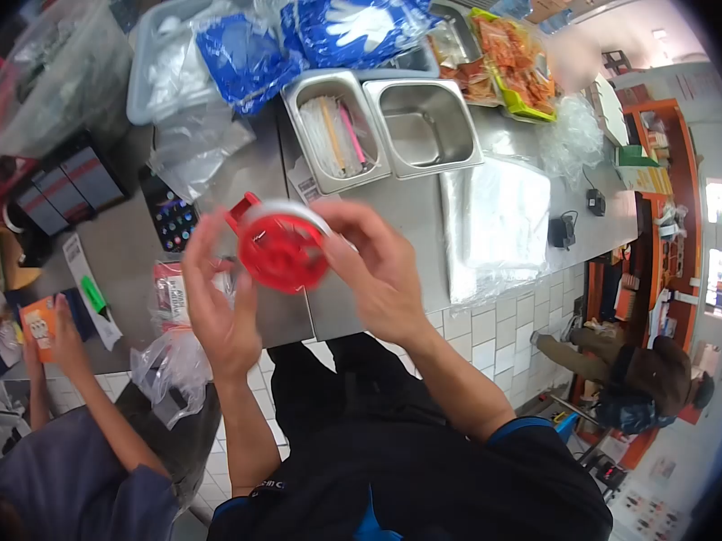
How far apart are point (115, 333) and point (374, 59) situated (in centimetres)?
63.7

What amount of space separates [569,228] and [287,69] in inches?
27.57

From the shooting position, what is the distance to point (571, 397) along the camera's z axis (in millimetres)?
1863

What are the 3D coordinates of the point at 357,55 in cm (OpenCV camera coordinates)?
(0.0, -32.1, 32.3)

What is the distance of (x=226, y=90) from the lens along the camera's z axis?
0.271 m

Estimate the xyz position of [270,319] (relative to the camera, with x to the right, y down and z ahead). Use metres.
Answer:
(-0.199, 0.108, 0.582)

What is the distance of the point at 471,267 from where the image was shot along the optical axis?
50.9 cm

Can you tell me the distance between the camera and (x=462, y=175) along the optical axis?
0.486 m

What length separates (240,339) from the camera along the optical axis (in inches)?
8.84

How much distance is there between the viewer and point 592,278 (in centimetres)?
157.1

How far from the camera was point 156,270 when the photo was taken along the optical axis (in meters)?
0.312

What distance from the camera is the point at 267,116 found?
455mm

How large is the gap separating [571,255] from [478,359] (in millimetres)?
1078

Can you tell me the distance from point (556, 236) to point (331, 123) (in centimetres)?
59.4

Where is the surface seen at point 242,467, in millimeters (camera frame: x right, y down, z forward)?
(-156, 264, 278)

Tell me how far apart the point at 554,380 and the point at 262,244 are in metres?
2.413

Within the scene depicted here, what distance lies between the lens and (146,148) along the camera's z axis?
324 mm
